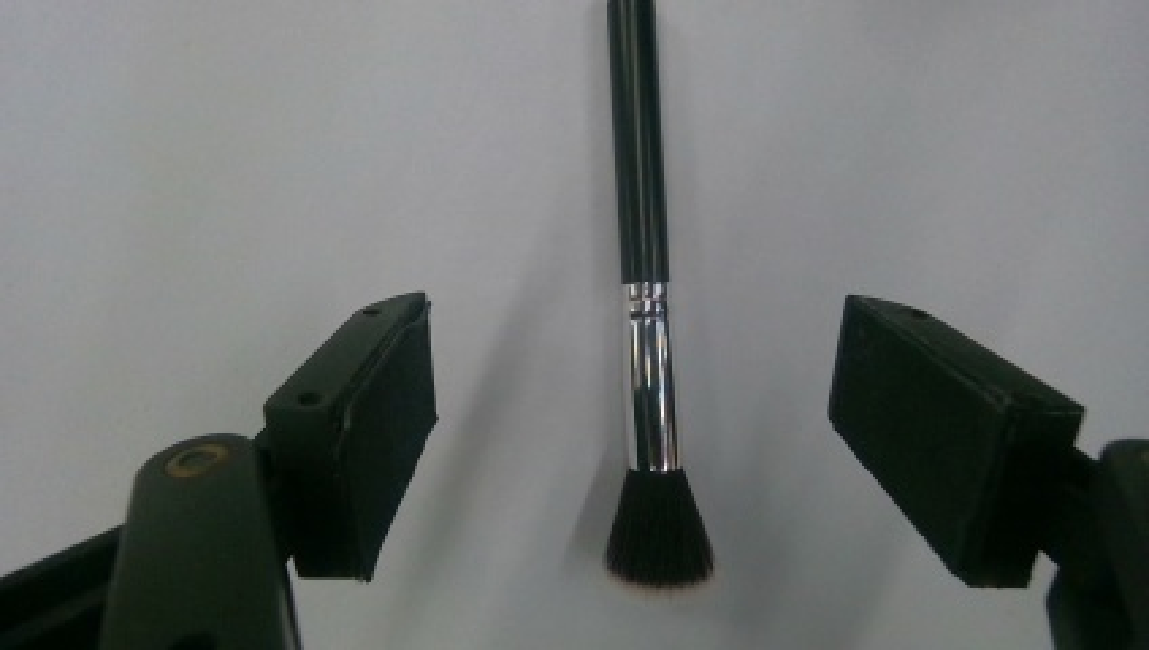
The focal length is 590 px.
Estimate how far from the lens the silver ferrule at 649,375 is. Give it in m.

The silver ferrule at 649,375 appears at a camera distance of 0.146 m.

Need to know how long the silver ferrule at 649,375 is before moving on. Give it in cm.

End to end, the silver ferrule at 649,375 spans about 4.6 cm.

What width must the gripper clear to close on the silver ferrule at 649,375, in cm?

The breadth of the silver ferrule at 649,375 is about 1.1 cm.

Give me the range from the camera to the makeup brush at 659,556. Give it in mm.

The estimated depth of the makeup brush at 659,556 from the camera is 140 mm.

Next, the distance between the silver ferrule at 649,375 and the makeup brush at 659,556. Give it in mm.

Going straight from the silver ferrule at 649,375 to the makeup brush at 659,556 covers 43 mm.

